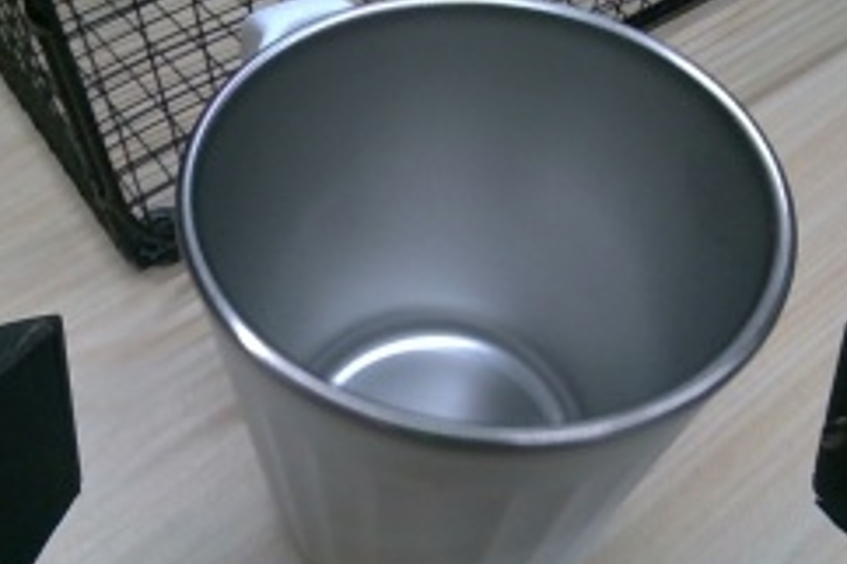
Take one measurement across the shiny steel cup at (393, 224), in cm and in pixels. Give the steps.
Actual size: about 8.6 cm
Endpoints: (227, 84), (661, 449)
Apparent size = sqrt((661 - 227)^2 + (449 - 84)^2) = 567 px
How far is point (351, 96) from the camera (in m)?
0.144
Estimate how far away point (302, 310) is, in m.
0.175
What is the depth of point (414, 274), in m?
0.185
